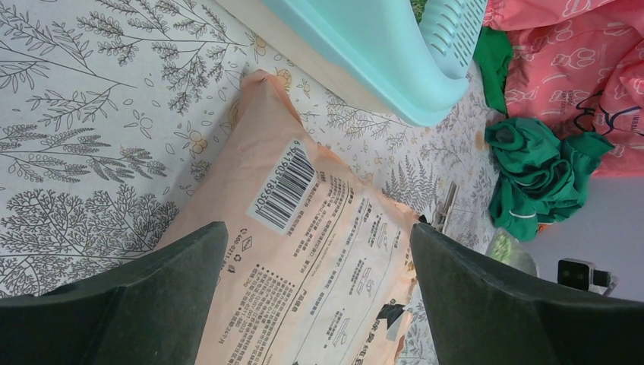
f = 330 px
Range to pixel column 246, row 323?
Answer: around 8.6in
Give me the range from the camera to pixel column 267, row 33.
Answer: around 10.7in
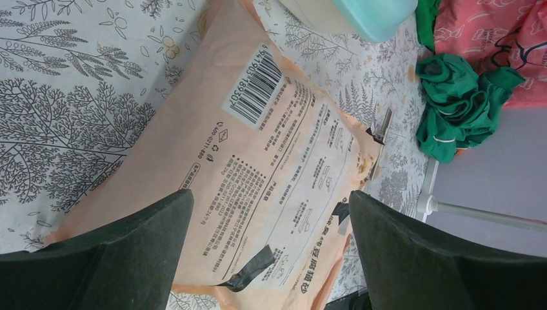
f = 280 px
Range to pixel column 335, row 287?
Answer: around 19.1in
Give me the range from the camera to pixel column 210, row 117.
Answer: around 8.0in
